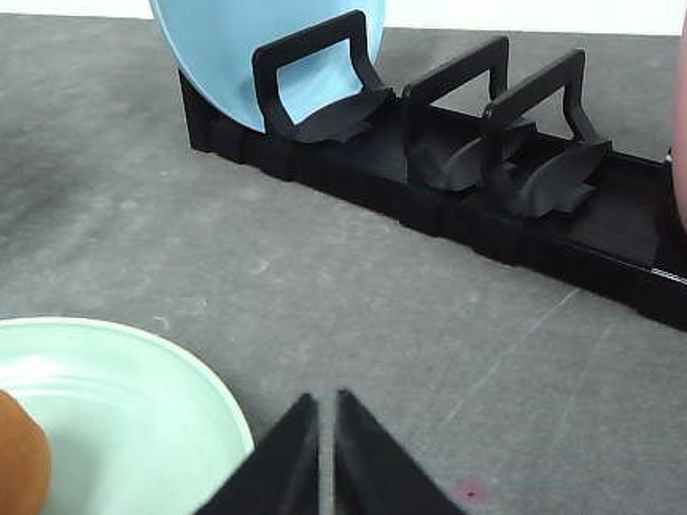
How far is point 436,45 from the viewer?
65.9cm

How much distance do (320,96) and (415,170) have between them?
144 mm

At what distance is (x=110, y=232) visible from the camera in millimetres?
409

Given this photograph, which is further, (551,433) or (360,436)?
(551,433)

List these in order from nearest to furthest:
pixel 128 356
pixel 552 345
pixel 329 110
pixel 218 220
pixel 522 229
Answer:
pixel 128 356
pixel 552 345
pixel 522 229
pixel 218 220
pixel 329 110

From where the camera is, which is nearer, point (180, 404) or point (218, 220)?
point (180, 404)

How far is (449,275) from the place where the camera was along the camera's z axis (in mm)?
366

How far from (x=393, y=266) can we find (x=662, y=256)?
0.412 feet

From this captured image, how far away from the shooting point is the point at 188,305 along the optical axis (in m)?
0.350

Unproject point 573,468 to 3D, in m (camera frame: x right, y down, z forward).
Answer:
(0.083, 0.076, 0.265)

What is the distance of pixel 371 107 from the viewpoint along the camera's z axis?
1.645 ft

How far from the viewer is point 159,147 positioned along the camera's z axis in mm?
503

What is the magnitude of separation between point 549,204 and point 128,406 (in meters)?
0.233

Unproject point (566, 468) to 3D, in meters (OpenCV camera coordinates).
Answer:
(0.081, 0.076, 0.265)

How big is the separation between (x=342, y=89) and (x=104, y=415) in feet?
1.020

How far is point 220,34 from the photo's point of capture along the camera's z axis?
450 mm

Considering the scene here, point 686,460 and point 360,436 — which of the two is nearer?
point 360,436

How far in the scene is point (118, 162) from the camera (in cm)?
48.2

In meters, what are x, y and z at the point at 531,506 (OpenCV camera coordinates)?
(0.065, 0.085, 0.252)

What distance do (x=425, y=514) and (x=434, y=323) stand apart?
0.252 metres

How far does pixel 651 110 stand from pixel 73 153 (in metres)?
0.409

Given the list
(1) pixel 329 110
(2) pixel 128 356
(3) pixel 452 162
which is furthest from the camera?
(1) pixel 329 110

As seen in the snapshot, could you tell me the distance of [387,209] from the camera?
41.1 centimetres
